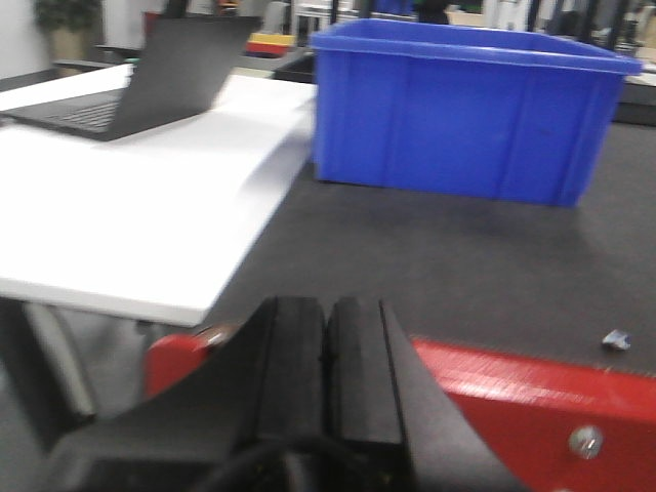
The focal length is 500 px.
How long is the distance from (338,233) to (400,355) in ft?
1.315

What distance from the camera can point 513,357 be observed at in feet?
1.096

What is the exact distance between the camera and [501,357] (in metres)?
0.333

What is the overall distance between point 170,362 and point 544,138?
0.455 metres

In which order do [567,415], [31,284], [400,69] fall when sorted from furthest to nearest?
[400,69], [31,284], [567,415]

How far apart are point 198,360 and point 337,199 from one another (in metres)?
0.295

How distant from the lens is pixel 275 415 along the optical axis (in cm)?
7.4

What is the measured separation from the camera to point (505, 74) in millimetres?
532

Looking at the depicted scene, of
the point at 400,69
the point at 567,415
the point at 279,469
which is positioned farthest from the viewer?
the point at 400,69

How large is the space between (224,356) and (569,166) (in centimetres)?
57.2

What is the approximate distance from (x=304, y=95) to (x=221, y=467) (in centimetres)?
117.4

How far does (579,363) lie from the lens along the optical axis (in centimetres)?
33.5

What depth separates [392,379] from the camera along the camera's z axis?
0.087 m

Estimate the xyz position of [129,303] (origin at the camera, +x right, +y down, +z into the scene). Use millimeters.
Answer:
(-148, 63, 400)

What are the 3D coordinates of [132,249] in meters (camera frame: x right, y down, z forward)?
(-0.172, 0.024, 0.474)

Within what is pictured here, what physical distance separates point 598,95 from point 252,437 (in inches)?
22.67

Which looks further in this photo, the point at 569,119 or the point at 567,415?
the point at 569,119

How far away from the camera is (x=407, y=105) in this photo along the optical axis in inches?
21.88

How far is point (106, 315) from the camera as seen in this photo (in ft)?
1.301

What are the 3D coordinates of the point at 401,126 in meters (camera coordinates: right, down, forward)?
(0.094, -0.109, 0.569)

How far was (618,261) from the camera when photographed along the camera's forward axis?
48.3 cm

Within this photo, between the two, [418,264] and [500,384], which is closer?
[500,384]

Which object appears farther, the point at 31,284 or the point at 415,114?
the point at 415,114
